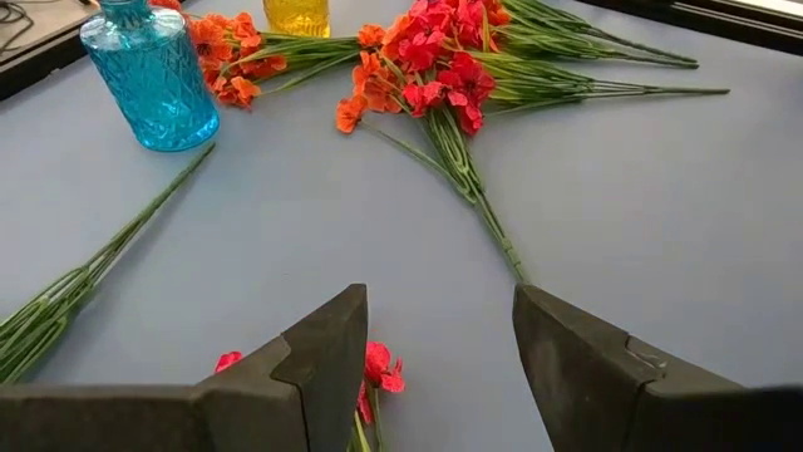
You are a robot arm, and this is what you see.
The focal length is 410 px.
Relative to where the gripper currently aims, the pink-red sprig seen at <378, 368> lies 2.4 centimetres to the left and 7.9 centimetres down.
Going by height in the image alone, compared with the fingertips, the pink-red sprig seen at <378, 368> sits lower.
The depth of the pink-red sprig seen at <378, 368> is 20.2 centimetres.
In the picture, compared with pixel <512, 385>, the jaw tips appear higher.
